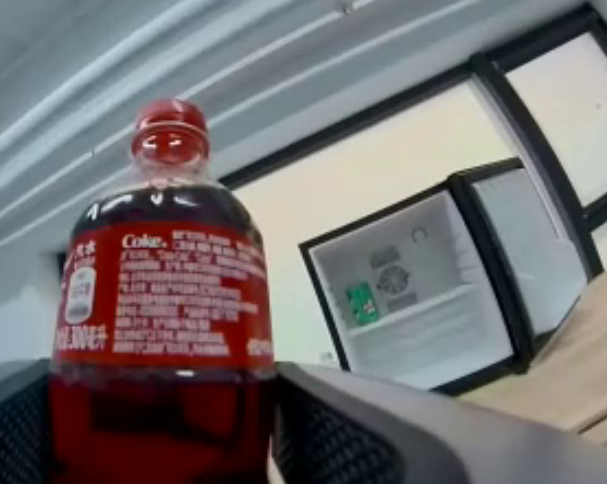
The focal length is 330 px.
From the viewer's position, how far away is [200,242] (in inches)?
2.95

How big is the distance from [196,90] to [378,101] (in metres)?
0.879

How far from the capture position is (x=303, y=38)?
127.9 cm

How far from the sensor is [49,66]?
4.721 feet

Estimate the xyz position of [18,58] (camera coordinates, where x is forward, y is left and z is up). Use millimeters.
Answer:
(1514, 1917, 1338)

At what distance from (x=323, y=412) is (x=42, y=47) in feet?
8.366

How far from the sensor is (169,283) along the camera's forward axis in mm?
68

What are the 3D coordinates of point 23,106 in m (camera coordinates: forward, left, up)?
(1.417, 1.670, 0.850)

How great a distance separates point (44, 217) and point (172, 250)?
1.997 meters

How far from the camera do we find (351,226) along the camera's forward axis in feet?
2.908

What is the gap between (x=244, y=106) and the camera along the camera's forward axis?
55.32 inches

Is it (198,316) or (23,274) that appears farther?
(23,274)

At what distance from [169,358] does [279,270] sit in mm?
1564

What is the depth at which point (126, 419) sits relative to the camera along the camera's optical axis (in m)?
0.060

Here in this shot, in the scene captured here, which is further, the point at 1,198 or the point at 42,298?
the point at 42,298

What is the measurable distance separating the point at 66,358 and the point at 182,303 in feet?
0.102

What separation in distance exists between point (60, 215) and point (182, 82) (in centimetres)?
105.7

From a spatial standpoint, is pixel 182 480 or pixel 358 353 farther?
pixel 358 353

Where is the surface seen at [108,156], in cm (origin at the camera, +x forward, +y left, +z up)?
(139.4, 94.0, 42.5)

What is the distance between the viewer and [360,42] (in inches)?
54.51

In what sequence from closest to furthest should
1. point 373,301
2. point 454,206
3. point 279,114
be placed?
point 454,206 → point 373,301 → point 279,114

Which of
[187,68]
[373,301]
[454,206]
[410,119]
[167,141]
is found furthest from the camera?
[410,119]

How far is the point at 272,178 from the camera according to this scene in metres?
1.708
